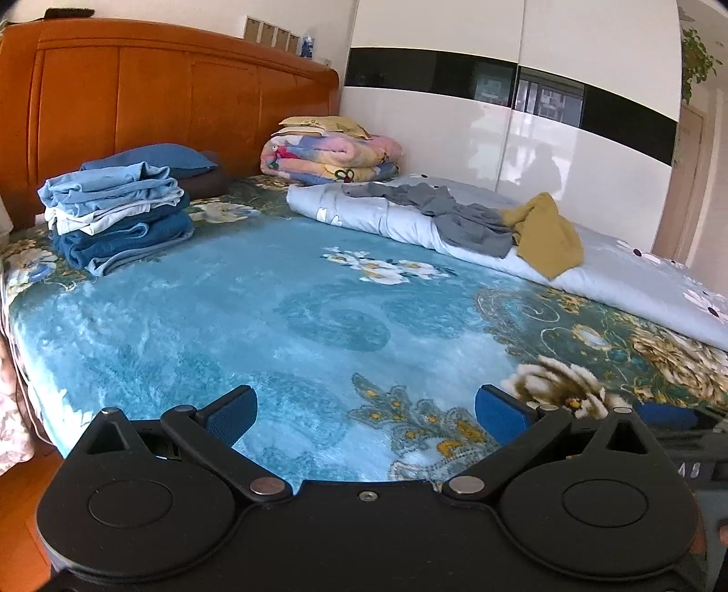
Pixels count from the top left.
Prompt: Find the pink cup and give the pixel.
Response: I can't see the pink cup here.

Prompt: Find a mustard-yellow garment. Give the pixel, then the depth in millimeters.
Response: (546, 235), 616 mm

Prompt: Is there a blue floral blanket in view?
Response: yes

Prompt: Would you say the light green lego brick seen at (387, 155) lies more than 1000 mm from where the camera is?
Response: There isn't a light green lego brick in this view.

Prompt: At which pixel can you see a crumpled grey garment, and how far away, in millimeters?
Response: (459, 214), 661 mm

